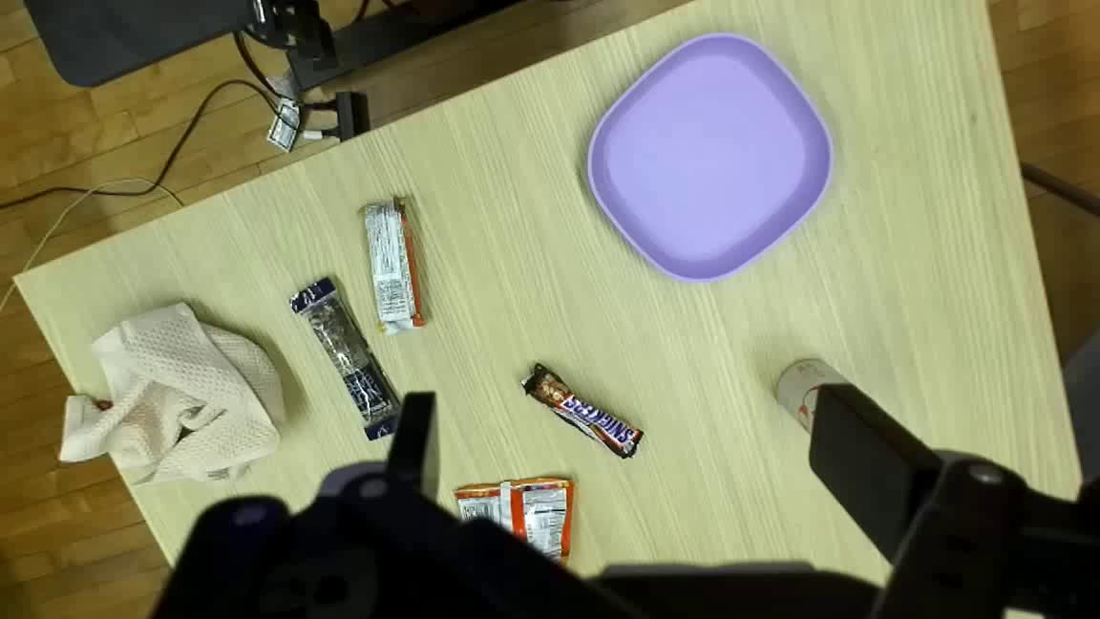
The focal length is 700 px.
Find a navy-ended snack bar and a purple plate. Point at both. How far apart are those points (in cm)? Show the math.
Navy-ended snack bar: at (317, 304), depth ≈ 65.9 cm
Purple plate: at (711, 146), depth ≈ 61.3 cm
Offset in the image plane ≈ 38.2 cm
Depth offset = 65.9 − 61.3 = 4.6 cm
Total distance = √(offset in the image plane² + depth offset²) = √(38.2² + 4.6²) = 38.5 cm
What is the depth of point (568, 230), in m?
0.643
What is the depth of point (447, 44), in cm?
128.1
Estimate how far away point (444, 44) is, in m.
1.281
